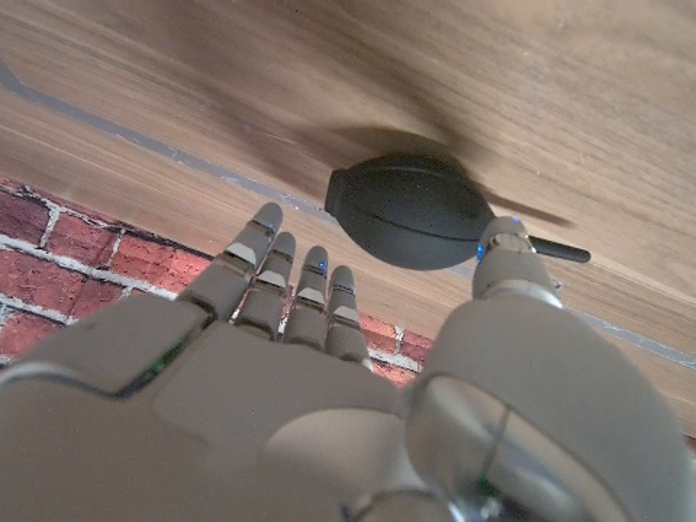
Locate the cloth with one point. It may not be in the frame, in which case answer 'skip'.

skip

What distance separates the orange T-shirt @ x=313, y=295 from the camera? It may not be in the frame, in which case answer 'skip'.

skip

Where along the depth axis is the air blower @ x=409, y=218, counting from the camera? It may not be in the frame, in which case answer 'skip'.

5.7 inches

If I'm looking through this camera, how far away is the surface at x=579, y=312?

11.3 inches

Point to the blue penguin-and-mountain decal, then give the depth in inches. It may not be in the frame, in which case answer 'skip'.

skip

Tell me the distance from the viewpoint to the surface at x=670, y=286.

8.4 inches

